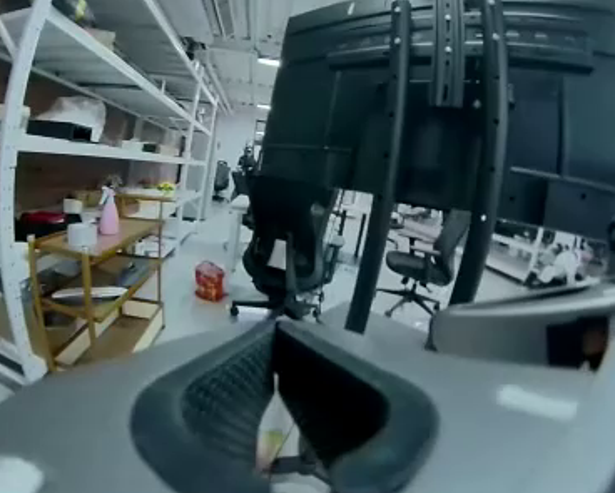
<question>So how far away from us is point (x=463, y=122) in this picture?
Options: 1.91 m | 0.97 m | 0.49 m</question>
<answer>0.49 m</answer>
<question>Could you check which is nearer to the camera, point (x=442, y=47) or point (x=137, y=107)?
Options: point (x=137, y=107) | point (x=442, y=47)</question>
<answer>point (x=442, y=47)</answer>
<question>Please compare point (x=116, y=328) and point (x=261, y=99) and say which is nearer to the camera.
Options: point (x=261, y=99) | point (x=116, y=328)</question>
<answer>point (x=116, y=328)</answer>
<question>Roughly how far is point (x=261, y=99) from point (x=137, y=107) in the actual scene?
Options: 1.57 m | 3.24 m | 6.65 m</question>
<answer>3.24 m</answer>
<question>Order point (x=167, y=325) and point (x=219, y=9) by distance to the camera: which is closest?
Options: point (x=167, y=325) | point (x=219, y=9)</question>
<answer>point (x=167, y=325)</answer>
